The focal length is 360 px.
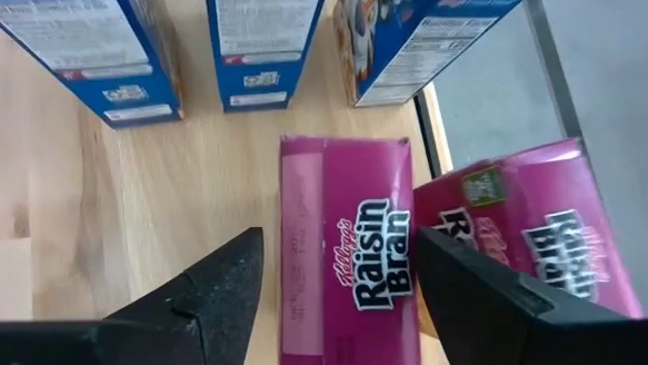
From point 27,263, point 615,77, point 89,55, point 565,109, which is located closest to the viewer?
point 89,55

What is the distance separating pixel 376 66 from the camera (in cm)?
19.6

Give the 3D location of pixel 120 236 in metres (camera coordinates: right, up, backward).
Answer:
(-0.138, -0.037, -0.240)

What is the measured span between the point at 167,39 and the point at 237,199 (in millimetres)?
97

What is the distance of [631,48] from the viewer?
5.100 feet

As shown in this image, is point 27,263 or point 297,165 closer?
point 297,165

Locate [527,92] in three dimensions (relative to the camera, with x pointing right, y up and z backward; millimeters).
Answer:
(768, 338, -1384)

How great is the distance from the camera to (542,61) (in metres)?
1.435

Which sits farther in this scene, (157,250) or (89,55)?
(157,250)

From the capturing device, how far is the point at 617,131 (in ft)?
4.736

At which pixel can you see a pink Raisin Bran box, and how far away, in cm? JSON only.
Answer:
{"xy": [348, 254], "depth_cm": 10.1}

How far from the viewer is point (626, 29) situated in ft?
5.146

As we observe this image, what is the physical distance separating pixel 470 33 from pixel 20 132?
0.287 m

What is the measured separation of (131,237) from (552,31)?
176.4 centimetres

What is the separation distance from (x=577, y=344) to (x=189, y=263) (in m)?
0.193

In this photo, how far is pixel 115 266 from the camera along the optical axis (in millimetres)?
236

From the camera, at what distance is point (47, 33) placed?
0.118m

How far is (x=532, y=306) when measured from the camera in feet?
0.205
